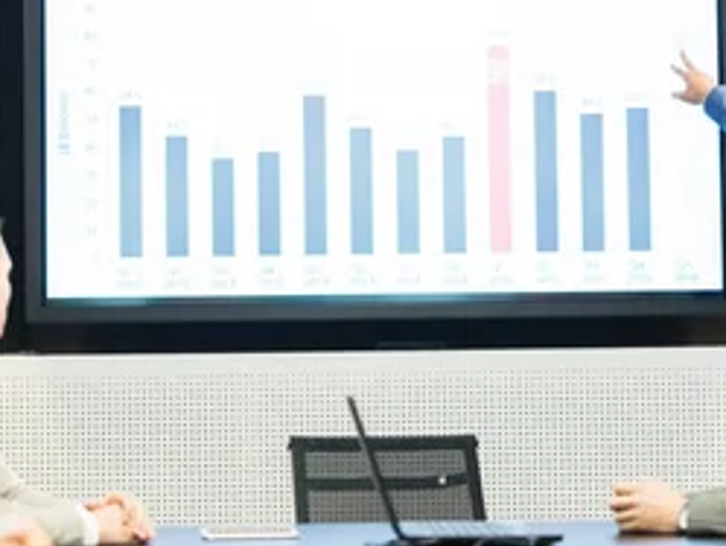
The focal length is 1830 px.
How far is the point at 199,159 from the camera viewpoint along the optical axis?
5.34 meters

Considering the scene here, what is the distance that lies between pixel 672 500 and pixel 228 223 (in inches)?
98.3

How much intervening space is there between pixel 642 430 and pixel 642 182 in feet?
2.37

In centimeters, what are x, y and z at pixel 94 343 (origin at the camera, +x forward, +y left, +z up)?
(544, 80, -21)

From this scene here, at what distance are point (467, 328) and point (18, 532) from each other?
10.8 ft

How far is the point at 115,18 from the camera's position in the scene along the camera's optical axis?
17.6ft

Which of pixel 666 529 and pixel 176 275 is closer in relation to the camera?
pixel 666 529

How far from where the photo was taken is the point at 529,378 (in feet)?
17.2

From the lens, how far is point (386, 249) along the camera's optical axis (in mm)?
5373

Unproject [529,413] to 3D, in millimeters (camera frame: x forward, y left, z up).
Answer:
(5236, -474, -399)

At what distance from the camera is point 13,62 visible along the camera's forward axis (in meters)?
5.41

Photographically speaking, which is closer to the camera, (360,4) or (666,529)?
(666,529)

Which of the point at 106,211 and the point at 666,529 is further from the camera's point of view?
the point at 106,211

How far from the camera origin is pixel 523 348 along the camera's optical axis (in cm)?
536

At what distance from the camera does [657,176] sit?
536 centimetres

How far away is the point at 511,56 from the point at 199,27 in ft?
3.02

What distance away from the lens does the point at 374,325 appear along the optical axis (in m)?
5.40

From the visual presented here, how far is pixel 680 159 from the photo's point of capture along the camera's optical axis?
5.36 m

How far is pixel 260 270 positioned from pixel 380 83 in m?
0.65

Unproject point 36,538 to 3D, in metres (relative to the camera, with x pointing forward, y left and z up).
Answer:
(2.21, 0.39, -0.32)

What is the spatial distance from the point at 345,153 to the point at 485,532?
2571mm
